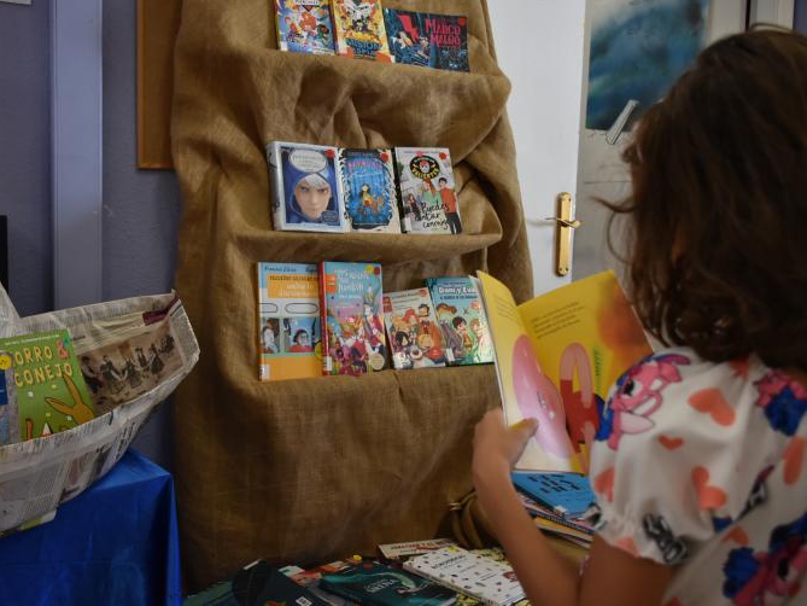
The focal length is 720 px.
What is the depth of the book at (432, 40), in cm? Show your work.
Opposite edges: (387, 35), (468, 44)
Physical size ≈ 17.8 cm
Size in the image = √((468 - 387)² + (44 - 35)²) = 81 px
Distance from the camera = focal length · physical size / size in the image = 720 · 17.8 / 81 = 158.2 cm
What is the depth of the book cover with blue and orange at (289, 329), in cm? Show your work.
Opposite edges: (288, 263), (291, 379)
Physical size ≈ 22.3 cm
Size in the image = √((291 - 288)² + (379 - 263)²) = 116 px
Distance from the camera = focal length · physical size / size in the image = 720 · 22.3 / 116 = 138.4 cm
